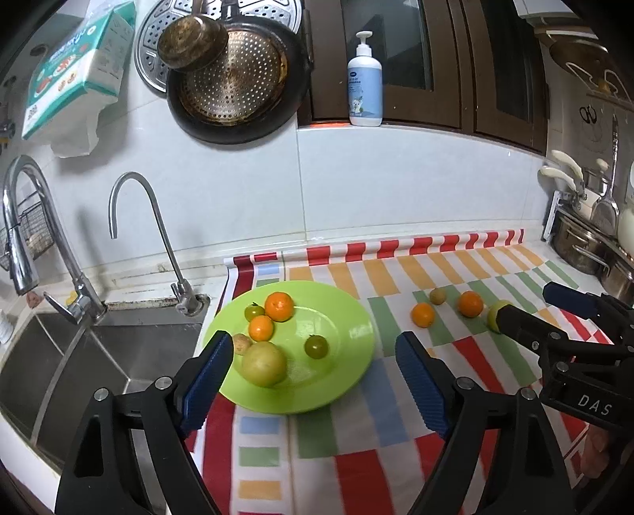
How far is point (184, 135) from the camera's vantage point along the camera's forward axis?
32.2cm

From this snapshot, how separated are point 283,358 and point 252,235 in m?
0.264

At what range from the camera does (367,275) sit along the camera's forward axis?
0.424m

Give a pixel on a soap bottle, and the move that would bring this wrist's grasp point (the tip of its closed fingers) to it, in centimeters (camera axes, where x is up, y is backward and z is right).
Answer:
(365, 83), offset (34.4, -18.3, 8.5)

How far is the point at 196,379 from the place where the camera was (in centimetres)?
7.4

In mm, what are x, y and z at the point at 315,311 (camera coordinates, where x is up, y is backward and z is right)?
(-62, -349, 1)

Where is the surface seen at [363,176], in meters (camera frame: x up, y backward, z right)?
(0.164, -0.402, 0.086)

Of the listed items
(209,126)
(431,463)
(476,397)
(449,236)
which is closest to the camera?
(476,397)

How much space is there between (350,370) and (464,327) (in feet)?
0.614

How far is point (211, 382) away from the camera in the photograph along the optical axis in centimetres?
8.4

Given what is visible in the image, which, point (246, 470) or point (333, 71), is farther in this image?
point (333, 71)

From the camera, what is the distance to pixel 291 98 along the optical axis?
0.294 meters

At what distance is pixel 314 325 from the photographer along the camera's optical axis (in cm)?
32.9

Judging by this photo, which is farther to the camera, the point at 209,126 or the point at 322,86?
the point at 322,86

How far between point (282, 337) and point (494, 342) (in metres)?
0.303

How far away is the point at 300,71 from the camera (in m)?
0.274

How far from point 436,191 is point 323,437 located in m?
0.460

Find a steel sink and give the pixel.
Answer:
(99, 357)

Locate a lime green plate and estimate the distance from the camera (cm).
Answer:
(345, 317), 32.6 cm

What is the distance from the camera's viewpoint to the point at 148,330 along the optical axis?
0.360 metres
